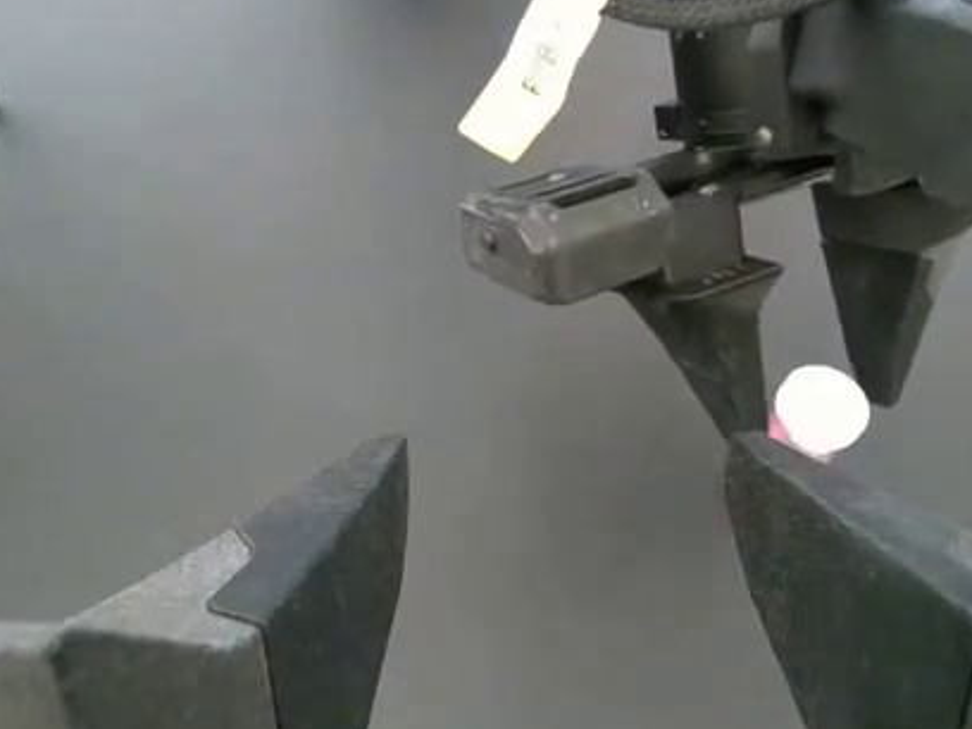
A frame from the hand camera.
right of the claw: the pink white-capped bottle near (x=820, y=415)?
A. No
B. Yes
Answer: B. Yes
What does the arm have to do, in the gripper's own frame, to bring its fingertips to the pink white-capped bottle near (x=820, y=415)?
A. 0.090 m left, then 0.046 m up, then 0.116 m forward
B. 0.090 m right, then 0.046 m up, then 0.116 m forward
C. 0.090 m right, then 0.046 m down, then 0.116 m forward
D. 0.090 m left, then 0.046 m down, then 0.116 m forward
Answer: C. 0.090 m right, then 0.046 m down, then 0.116 m forward
